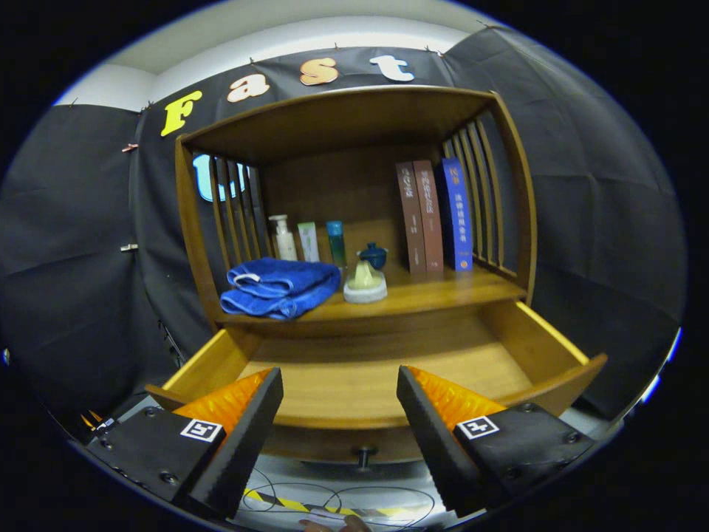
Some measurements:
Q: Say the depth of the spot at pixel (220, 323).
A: 35.4 centimeters.
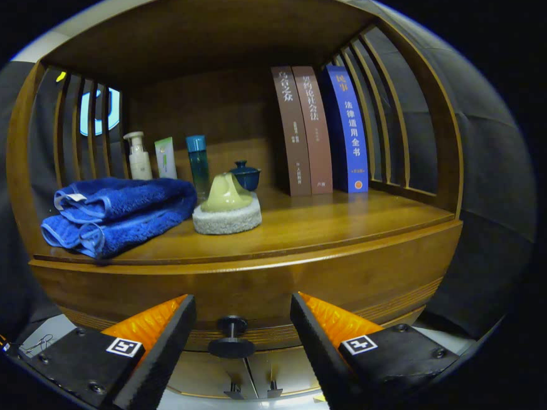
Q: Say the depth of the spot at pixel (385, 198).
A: 28.0 centimeters.
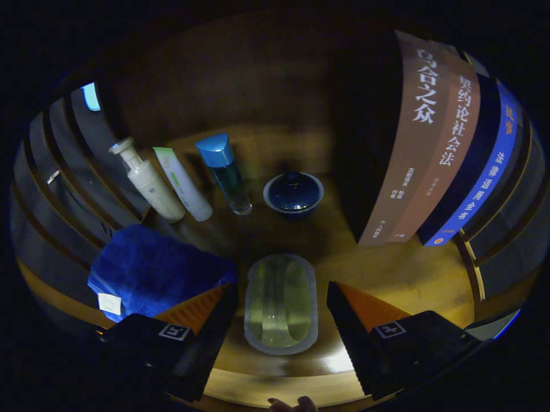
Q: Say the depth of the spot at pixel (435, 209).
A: 15.9 centimeters.
